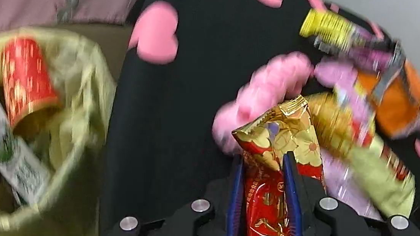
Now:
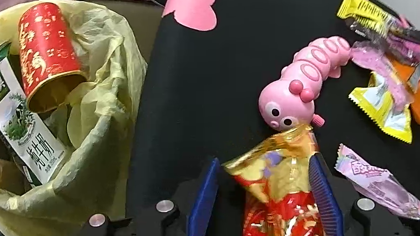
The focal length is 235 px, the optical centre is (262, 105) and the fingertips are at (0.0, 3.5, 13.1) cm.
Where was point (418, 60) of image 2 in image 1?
[383, 70]
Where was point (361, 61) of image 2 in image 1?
[323, 77]
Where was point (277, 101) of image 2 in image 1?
[226, 128]
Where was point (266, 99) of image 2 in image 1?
[217, 127]
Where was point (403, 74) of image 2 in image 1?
[367, 86]
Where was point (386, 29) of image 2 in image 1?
[349, 43]
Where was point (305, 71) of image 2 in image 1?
[257, 96]
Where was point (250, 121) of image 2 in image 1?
[206, 148]
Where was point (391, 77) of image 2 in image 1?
[353, 91]
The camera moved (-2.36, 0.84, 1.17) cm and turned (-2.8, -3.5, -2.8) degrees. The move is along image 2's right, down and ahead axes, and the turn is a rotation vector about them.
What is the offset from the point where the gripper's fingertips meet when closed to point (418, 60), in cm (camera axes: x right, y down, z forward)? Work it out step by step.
Same point in image 1: (383, 70)
Lens distortion: too large to triangulate
Depth by eye ≈ 24.1 cm
Right of the camera ≈ 19.4 cm
Down from the camera ≈ -5.6 cm
From the fingertips = (right, down, depth) − fingertips = (19.4, -5.6, 24.1) − (0.0, 3.5, 13.1) = (19.4, -9.1, 11.0) cm
Between the fingers? no
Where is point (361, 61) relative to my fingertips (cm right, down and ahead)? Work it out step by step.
Same point in image 1: (323, 77)
Lens distortion: too large to triangulate
Depth by eye ≈ 24.0 cm
Right of the camera ≈ 10.9 cm
Down from the camera ≈ -4.8 cm
From the fingertips = (right, down, depth) − fingertips = (10.9, -4.8, 24.0) − (0.0, 3.5, 13.1) = (10.9, -8.3, 10.9) cm
Between the fingers? no
